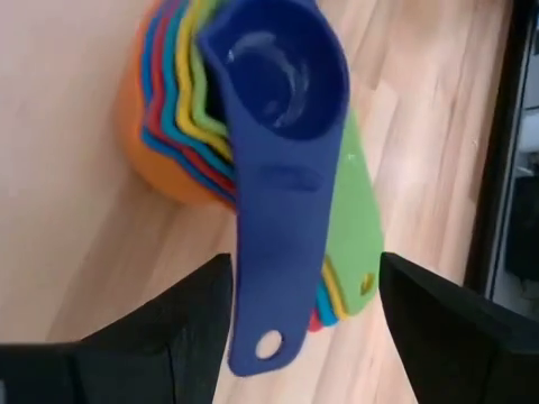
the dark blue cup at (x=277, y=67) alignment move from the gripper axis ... left: 0.010 m, then up: 0.056 m
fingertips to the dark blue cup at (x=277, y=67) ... 0.072 m
